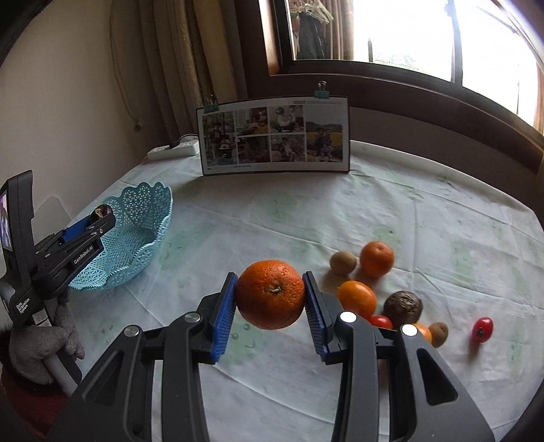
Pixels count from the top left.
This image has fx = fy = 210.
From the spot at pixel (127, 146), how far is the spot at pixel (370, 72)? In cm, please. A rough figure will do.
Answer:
around 102 cm
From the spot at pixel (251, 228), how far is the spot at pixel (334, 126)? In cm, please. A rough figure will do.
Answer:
around 23 cm
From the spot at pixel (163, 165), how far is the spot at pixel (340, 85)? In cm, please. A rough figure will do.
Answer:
around 62 cm
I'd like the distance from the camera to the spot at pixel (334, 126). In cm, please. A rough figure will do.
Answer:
around 33 cm
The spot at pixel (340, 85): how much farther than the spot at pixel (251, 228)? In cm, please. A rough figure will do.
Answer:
around 29 cm
